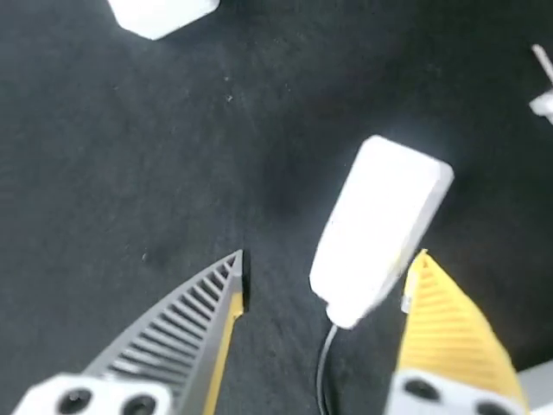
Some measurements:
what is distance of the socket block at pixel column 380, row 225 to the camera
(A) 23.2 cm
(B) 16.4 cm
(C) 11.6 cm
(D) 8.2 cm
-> (C)
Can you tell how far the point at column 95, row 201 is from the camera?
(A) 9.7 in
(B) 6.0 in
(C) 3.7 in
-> (B)
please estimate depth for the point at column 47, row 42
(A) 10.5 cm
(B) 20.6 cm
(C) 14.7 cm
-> (C)
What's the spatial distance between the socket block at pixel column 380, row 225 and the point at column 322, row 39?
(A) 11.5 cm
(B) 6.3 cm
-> (B)
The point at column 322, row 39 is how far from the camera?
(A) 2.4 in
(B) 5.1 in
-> (B)
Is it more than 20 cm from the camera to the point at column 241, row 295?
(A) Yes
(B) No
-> (B)
